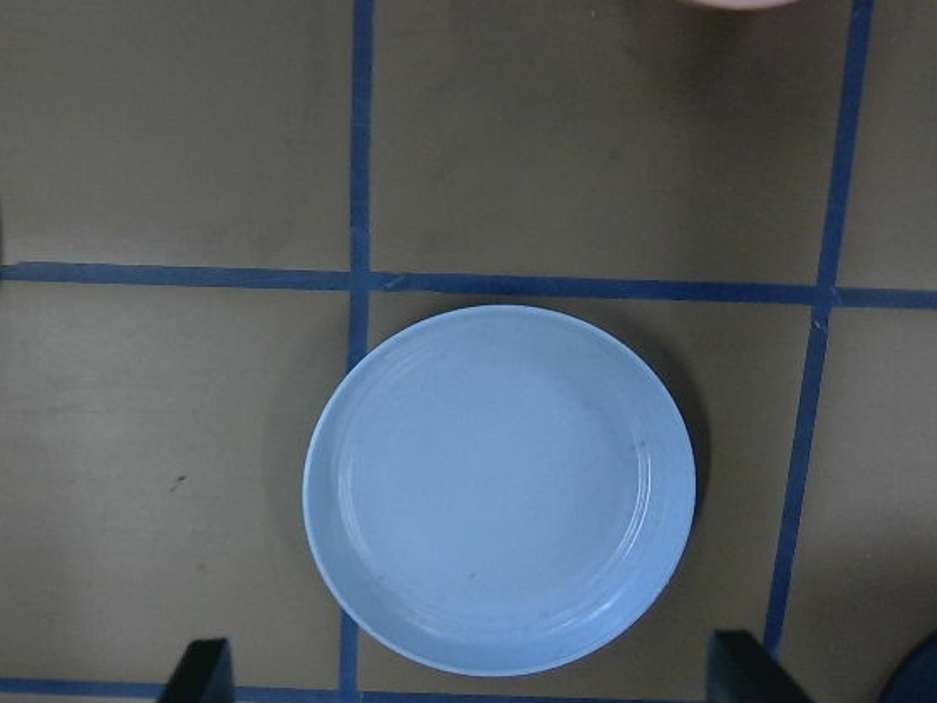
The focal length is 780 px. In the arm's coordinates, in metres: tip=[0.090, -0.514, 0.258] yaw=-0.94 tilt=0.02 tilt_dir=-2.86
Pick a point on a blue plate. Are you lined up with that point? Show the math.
Blue plate: pixel (498, 475)
Going straight down, the gripper lands at: (434, 416)
Offset right in the picture ≈ 0.034 m
Offset up in the picture ≈ -0.035 m
Picture right, in the arm's axes = (cos(yaw), sin(yaw)) = (cos(-0.94), sin(-0.94)) = (0.590, -0.808)
Picture up, in the arm's axes = (-sin(yaw), cos(yaw)) = (0.808, 0.590)
Move = offset right · picture right + offset up · picture up = 0.034 · (0.590, -0.808) + (-0.035) · (0.808, 0.590) = (-0.008, -0.048) m
Goal = tip + move = (0.090, -0.514) + (-0.008, -0.048) = (0.082, -0.562) m
Length of the move = √((-0.008)² + (-0.048)²) = 0.049 m
Lined up (within 0.02 m)? 0.049 ≥ 0.02, so no
